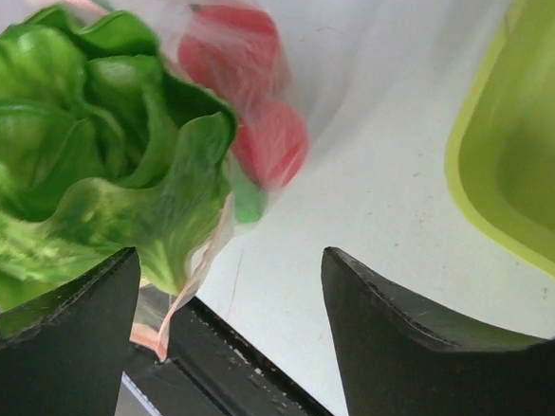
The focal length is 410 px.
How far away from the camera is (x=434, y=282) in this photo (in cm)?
35.1

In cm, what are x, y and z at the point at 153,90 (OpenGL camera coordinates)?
(-4.2, 4.0, -13.4)

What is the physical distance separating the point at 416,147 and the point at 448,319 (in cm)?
30.2

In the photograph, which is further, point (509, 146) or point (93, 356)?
point (509, 146)

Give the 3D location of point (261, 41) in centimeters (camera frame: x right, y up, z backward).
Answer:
(-1.1, 11.2, -27.5)

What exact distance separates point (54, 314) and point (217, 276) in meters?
0.357

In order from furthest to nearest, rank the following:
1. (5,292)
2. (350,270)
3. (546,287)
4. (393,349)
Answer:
(546,287)
(5,292)
(350,270)
(393,349)

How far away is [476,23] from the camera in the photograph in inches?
14.16

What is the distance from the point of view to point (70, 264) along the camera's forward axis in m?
0.139

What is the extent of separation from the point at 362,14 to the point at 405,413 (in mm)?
393

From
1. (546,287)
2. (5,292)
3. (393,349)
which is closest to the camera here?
(393,349)

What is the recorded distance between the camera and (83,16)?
141mm

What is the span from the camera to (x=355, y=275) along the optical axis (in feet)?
0.382

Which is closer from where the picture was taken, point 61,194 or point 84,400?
point 84,400

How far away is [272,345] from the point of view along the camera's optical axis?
40.1 cm

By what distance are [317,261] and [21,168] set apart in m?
0.296

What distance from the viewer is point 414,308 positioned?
0.308ft

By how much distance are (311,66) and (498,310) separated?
27.2 cm

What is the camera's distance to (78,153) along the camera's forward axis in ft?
0.453

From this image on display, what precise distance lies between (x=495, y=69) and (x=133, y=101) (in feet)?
0.800

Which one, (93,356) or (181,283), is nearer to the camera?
(93,356)

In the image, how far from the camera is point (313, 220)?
0.399 metres

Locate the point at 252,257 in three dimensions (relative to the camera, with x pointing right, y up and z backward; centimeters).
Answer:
(-2.6, -5.1, -42.0)
